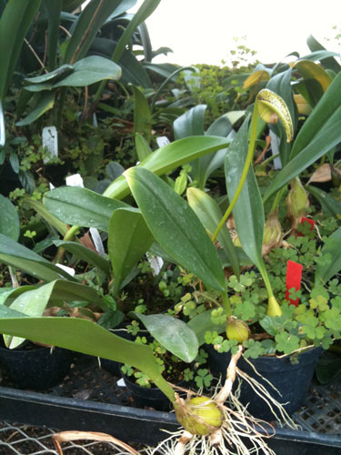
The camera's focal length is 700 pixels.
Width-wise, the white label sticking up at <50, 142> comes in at 1 inch.
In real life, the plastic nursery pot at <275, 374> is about 5 inches long.
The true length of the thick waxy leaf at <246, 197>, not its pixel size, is 8 inches.
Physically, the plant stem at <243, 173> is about 7 inches in length.
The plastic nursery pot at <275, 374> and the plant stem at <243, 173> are 11 inches apart.
